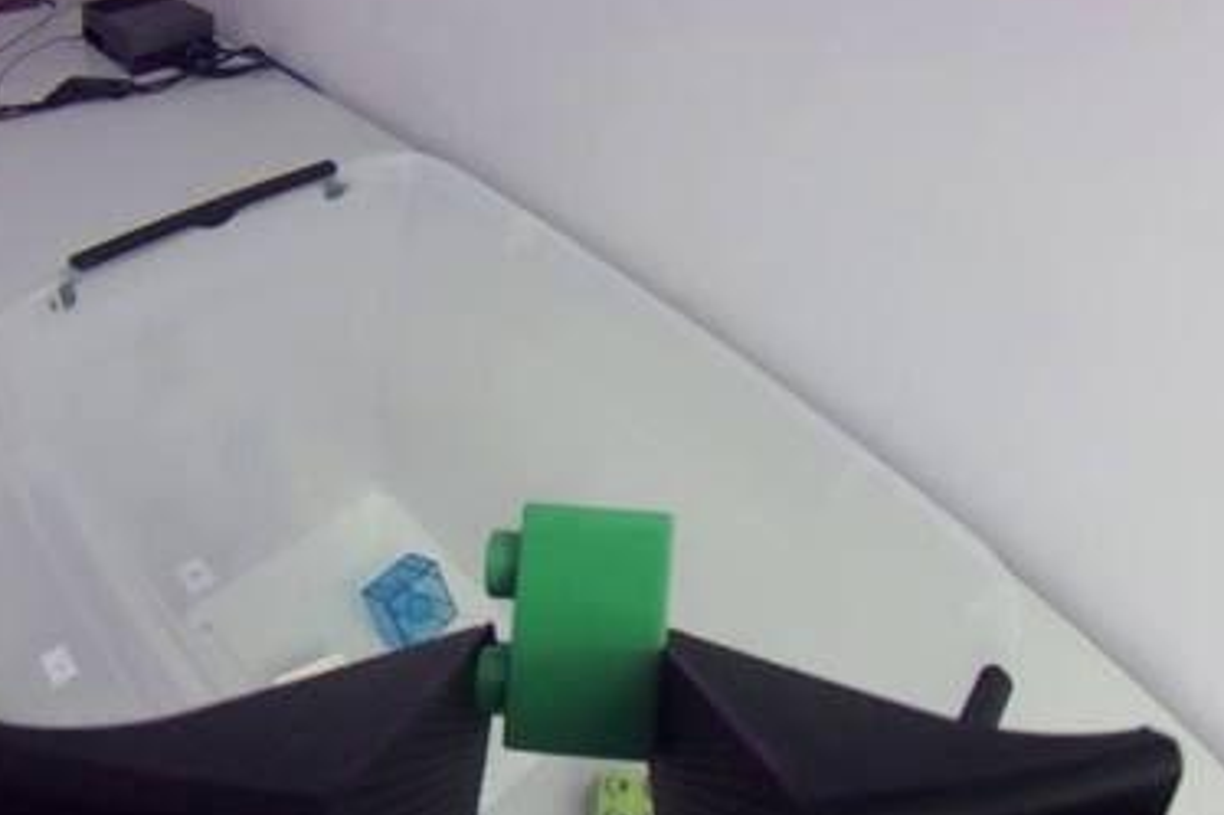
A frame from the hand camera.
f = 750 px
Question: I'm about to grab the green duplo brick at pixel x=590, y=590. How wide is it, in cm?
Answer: 1.9 cm.

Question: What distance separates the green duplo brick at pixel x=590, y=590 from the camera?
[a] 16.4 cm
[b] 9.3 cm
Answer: b

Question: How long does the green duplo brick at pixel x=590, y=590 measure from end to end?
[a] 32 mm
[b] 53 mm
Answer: a

